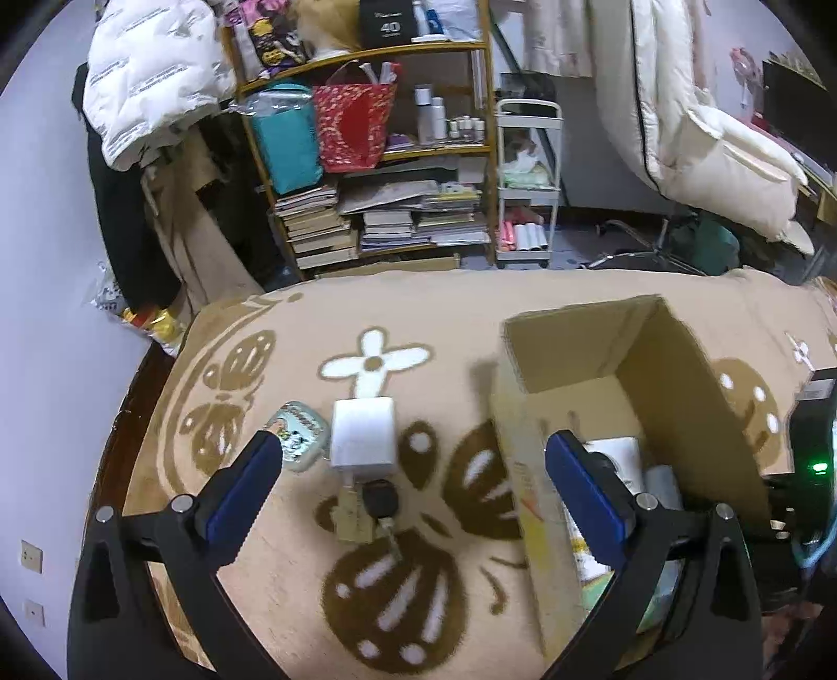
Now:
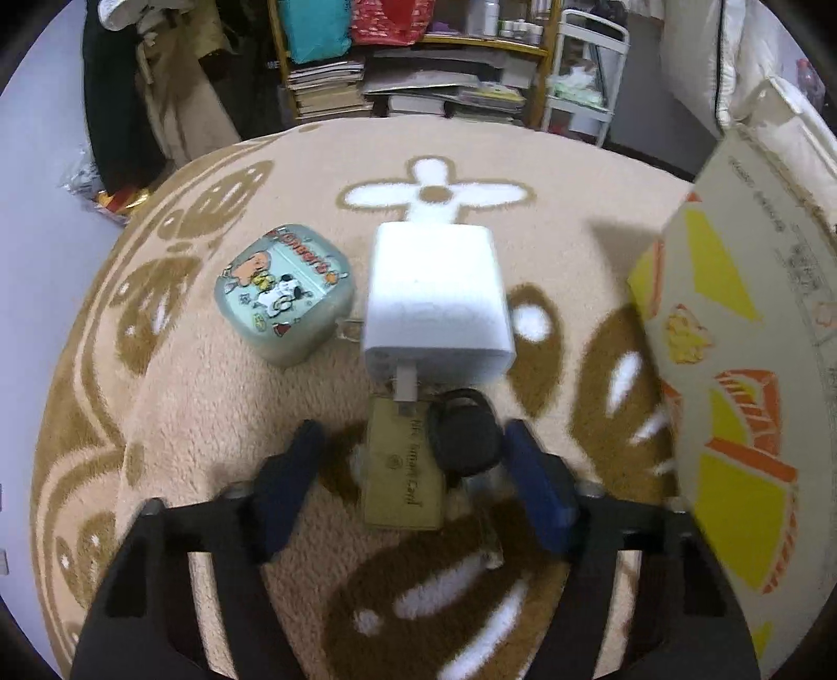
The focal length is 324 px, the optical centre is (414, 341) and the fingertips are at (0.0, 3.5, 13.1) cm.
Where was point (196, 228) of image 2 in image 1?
[232, 383]
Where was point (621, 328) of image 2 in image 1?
[479, 436]
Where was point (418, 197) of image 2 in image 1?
[363, 367]
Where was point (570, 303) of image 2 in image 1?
[445, 427]
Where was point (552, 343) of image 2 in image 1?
[431, 452]
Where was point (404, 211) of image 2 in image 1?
[355, 378]
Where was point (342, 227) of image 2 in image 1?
[321, 393]
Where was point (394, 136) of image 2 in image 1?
[351, 308]
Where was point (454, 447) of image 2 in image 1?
[374, 506]
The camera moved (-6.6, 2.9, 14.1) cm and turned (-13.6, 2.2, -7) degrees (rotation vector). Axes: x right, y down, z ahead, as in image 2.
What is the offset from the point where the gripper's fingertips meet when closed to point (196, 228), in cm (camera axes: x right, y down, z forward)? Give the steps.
Match in image 1: (232, 383)
Lens distortion: too large to triangulate
Depth ≈ 19.7 cm
Right of the camera ≈ -16.9 cm
Down from the camera ≈ -8.8 cm
From the fingertips = (right, down, depth) − fingertips = (-16.9, -8.8, 19.7) − (0.0, 3.5, 13.1) = (-16.9, -12.3, 6.6) cm
Would closing now pinch that exact spot? no
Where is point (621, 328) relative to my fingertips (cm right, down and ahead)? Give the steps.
Match in image 1: (479, 436)
Lens distortion: too large to triangulate
Depth ≈ 13.9 cm
Right of the camera ≈ 10.4 cm
Down from the camera ≈ -0.7 cm
From the fingertips = (right, down, depth) − fingertips = (10.4, -0.7, 13.9) − (0.0, 3.5, 13.1) = (10.4, -4.2, 0.8) cm
Would closing now pinch that exact spot? no
